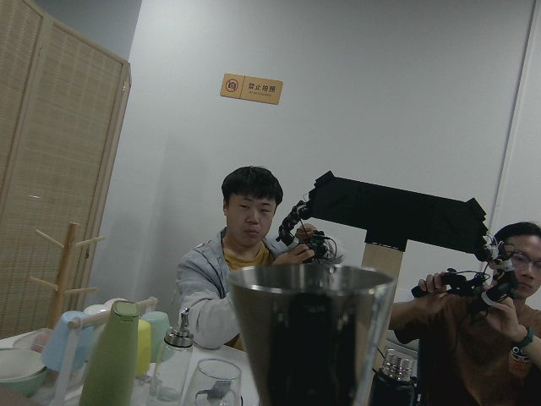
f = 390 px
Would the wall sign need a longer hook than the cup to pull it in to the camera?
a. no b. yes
b
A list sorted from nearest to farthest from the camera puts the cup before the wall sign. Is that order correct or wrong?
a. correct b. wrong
a
